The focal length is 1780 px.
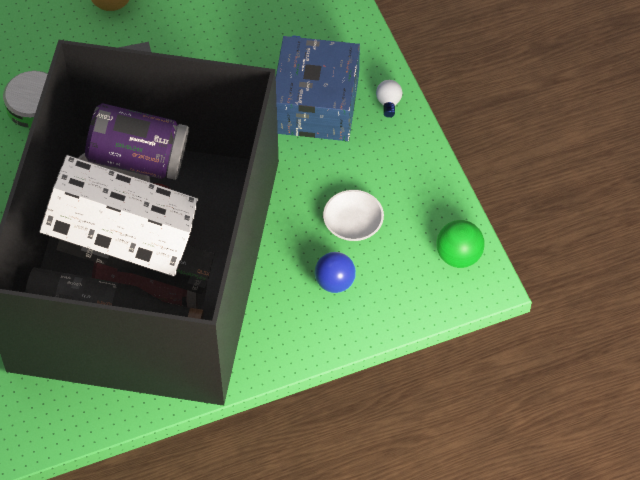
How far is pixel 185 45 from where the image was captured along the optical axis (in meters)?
2.699

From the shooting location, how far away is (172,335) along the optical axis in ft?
7.329

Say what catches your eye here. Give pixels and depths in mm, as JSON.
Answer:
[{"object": "bowl", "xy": [353, 215], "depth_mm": 2533}, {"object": "ball", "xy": [460, 243], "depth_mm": 2439}]

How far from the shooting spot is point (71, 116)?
2540mm

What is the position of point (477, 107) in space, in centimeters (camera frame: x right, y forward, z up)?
(31.7, 358.7, 26.6)

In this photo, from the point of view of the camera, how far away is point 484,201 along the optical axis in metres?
3.468

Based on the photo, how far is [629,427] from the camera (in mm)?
3211

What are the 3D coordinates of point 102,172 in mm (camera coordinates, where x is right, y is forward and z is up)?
(-280, 2300, 87)

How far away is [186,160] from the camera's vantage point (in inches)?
101.75

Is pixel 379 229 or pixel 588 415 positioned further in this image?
pixel 588 415

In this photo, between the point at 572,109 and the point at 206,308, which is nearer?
the point at 206,308

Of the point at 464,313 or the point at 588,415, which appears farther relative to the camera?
the point at 588,415

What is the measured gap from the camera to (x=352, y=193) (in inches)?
99.88

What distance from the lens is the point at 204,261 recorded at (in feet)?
7.684

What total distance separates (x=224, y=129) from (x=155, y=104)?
0.104 metres

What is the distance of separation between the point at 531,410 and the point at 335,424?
1.168ft

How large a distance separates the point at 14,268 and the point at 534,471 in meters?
1.191

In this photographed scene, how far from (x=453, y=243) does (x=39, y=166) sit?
571mm
